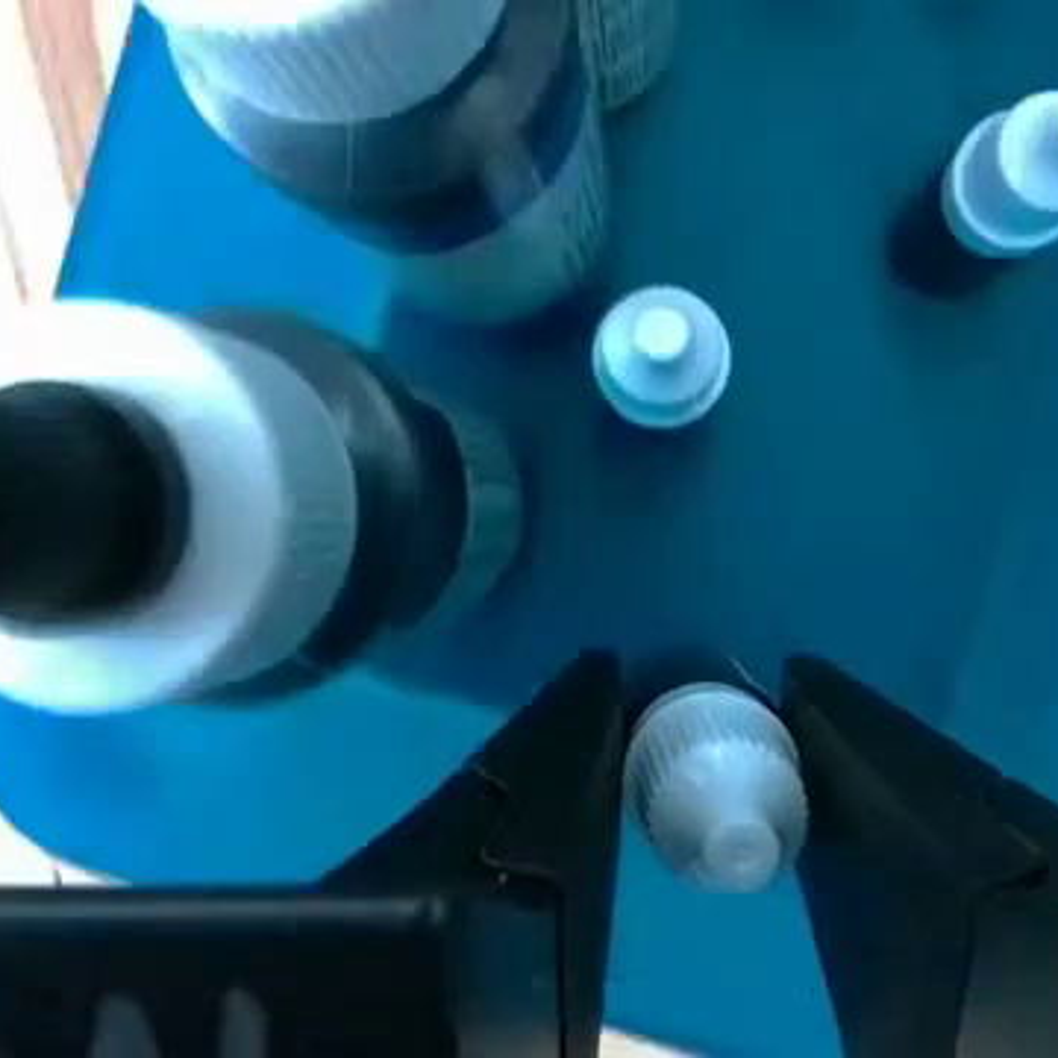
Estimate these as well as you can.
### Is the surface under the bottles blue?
Yes, it's blue.

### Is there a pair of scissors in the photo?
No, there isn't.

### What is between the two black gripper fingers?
A small bottle with a ribbed, pale cap

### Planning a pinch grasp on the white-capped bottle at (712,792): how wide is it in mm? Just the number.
17

